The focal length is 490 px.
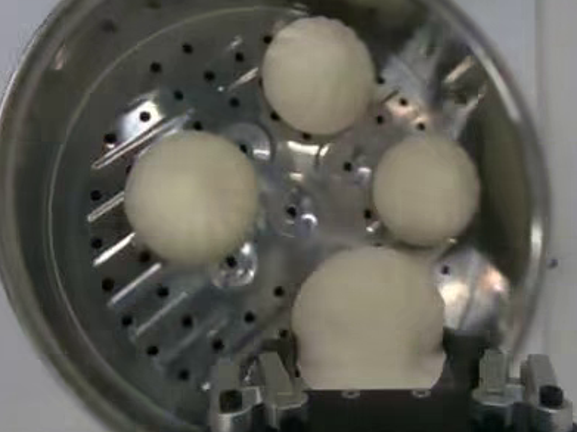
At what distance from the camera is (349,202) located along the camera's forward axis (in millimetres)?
333

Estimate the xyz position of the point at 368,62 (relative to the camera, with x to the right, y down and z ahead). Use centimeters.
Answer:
(5.2, -9.9, 31.5)

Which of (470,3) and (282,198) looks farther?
(470,3)

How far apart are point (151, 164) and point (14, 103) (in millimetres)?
65

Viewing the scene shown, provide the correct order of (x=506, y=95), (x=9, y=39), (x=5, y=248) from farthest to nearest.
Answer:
(x=9, y=39) > (x=506, y=95) > (x=5, y=248)

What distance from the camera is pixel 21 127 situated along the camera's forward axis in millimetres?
240

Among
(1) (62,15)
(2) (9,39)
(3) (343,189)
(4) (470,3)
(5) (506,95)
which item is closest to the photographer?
(1) (62,15)

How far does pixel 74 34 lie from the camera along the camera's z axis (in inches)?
10.17

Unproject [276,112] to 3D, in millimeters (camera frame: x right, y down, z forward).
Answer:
(-7, -68, 327)

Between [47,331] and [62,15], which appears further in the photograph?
[62,15]

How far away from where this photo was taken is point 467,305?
12.61 inches

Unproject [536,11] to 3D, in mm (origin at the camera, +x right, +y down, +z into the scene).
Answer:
(313, -260, 584)

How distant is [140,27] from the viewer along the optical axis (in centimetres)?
31.1

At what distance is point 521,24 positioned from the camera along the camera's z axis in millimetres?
576

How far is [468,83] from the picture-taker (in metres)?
0.312

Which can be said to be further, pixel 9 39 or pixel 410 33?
pixel 9 39

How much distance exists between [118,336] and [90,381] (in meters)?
0.052

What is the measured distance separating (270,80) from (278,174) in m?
0.060

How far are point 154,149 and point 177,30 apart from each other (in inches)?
3.86

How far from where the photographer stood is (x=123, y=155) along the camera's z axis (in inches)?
12.22

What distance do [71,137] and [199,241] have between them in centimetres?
10.5

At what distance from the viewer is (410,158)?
31.1 cm

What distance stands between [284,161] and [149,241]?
0.339 feet
